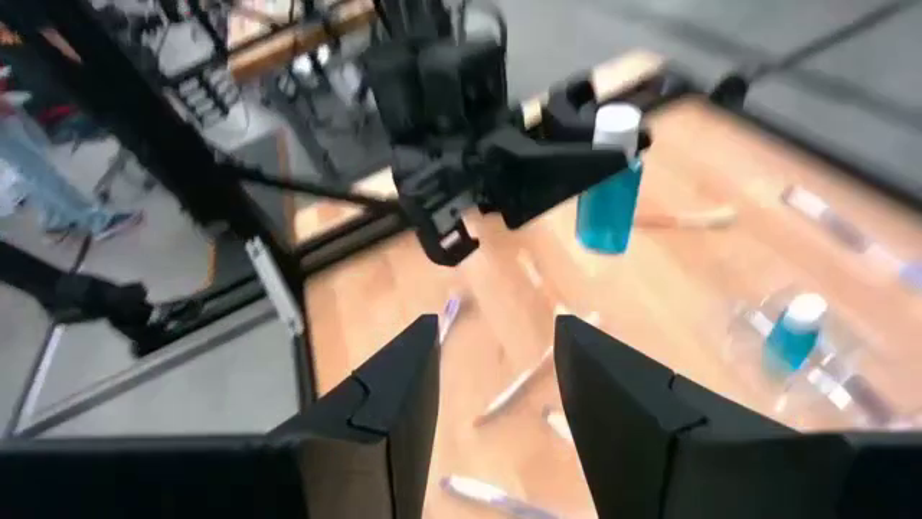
Comparing distances from the fingertips to the white cap @ (620,116) and to the toothbrush @ (476,490), the shorter one belongs to the white cap.
The lateral correction needed for the bottle @ (607,203) is to the right.
The gripper's remaining advance to be level with the bottle @ (607,203) is 170mm.
